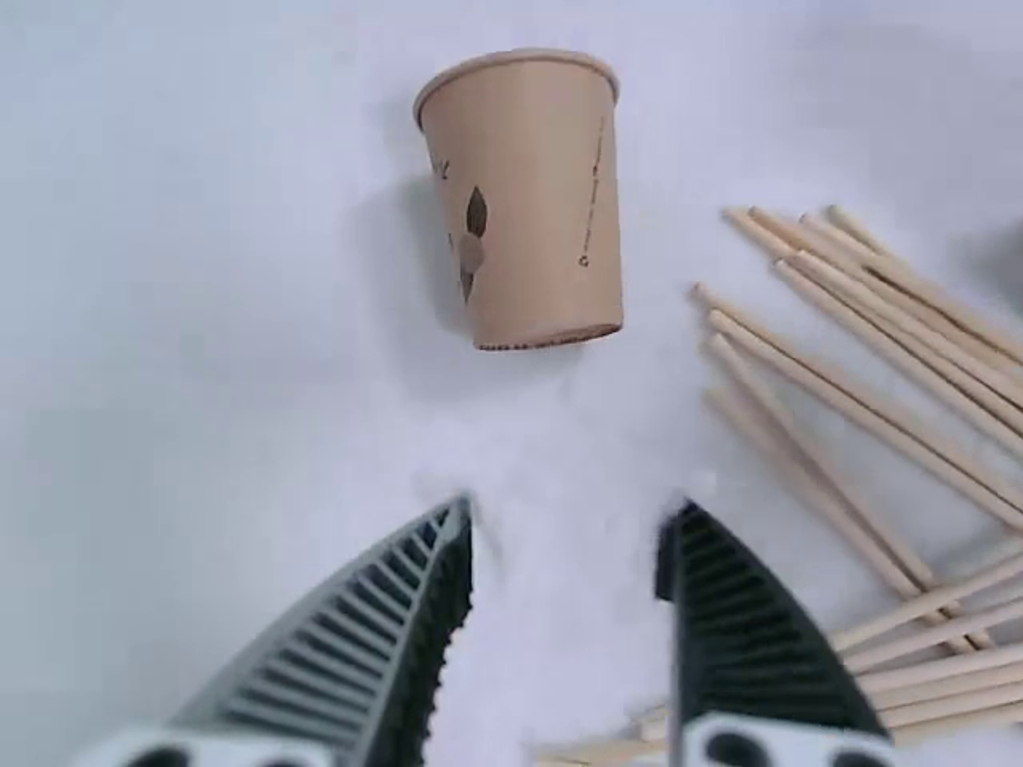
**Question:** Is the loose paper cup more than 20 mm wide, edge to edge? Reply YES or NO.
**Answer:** YES.

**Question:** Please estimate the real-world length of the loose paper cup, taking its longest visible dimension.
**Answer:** 87 mm.

